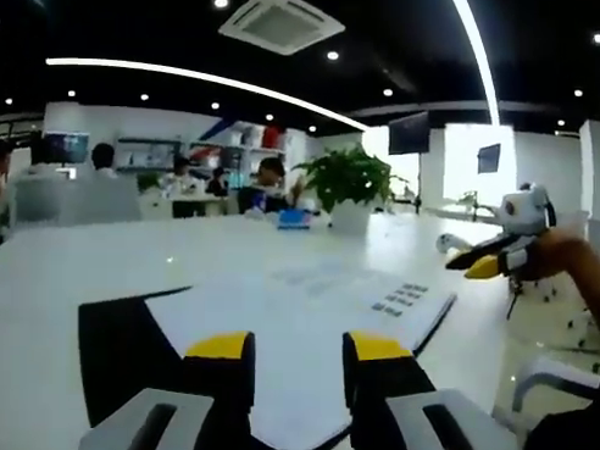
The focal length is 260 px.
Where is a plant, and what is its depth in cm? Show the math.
Pixel: (346, 178)
Opposite edges: (306, 184), (391, 173)
Size in the image = √((391 - 306)² + (184 - 173)²) = 86 px
Actual size ≈ 29.0 cm
Depth = focal length · actual size / size in the image = 260 · 29.0 / 86 = 87.7 cm
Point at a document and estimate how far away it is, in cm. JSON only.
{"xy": [295, 312], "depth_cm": 31.5}
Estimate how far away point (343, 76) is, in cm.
393.5
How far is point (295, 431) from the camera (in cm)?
13.6
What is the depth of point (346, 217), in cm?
88.0
